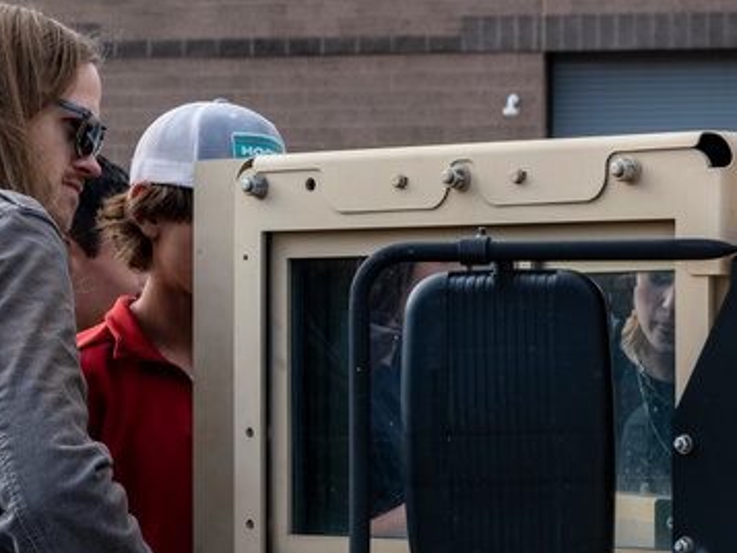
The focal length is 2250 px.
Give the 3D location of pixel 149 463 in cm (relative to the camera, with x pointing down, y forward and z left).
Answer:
(28, 339, 33)

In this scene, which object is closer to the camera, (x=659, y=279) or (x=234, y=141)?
(x=659, y=279)

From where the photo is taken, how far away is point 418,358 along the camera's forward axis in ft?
8.20

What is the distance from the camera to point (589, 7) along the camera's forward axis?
50.5ft

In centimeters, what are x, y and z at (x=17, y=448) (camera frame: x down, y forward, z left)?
(20, 256, 40)

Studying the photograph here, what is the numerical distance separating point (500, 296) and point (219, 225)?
81 centimetres

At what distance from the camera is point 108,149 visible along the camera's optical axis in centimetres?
1583

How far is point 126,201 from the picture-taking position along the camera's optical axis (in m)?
3.48

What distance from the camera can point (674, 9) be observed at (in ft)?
50.4

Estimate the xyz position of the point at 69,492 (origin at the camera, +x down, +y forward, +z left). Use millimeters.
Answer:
(246, 2558, 341)

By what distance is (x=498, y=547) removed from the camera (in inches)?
98.5

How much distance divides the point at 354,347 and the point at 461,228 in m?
0.34

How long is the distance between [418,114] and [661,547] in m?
12.7

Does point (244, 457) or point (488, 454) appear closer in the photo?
point (488, 454)

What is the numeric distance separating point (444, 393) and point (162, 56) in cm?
1337

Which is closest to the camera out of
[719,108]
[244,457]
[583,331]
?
[583,331]

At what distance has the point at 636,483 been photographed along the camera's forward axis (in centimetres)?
290

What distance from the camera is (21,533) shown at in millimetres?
2553

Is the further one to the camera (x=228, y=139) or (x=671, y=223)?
(x=228, y=139)

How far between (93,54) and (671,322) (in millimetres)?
866

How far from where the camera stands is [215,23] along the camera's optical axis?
51.5ft

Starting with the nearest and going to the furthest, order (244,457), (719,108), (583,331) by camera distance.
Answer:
(583,331)
(244,457)
(719,108)

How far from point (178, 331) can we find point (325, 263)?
44 centimetres
